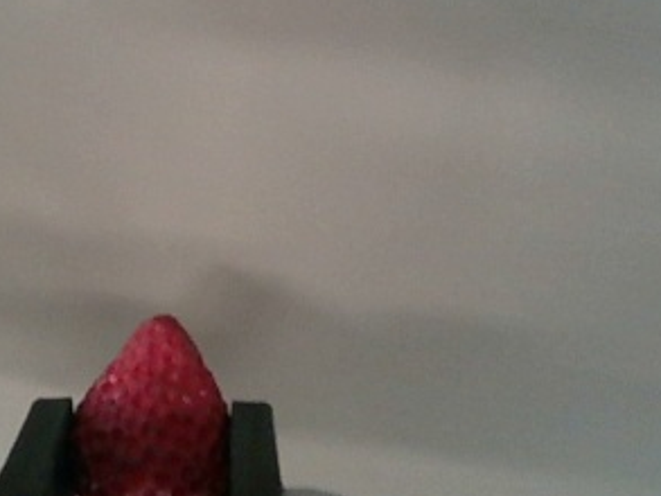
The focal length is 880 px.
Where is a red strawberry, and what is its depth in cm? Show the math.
Pixel: (150, 424)
Edge pixels: (73, 434), (226, 434)
Apparent size = 226 - 73 = 153 px
Real size: about 2.6 cm
Distance from the camera = focal length * real size / apparent size = 880 * 2.6 / 153 = 15.0 cm
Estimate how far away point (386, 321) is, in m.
0.187
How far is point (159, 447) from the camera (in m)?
0.144
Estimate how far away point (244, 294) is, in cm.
18.9
